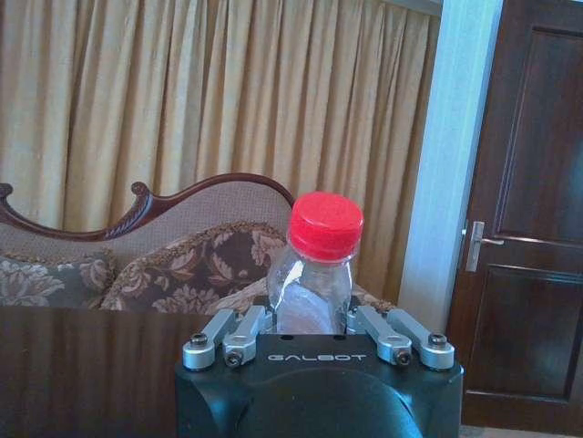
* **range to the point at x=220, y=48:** 2194 mm
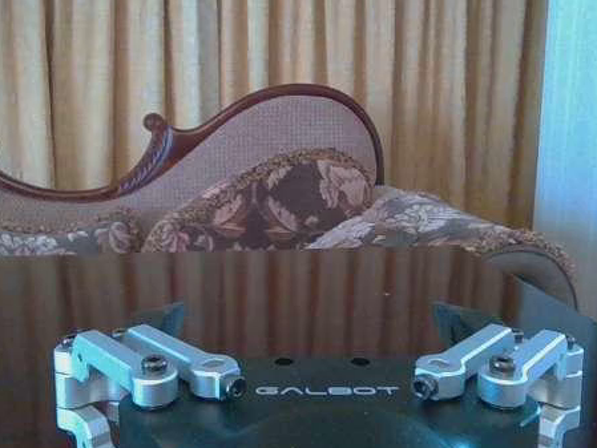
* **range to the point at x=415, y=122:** 2478 mm
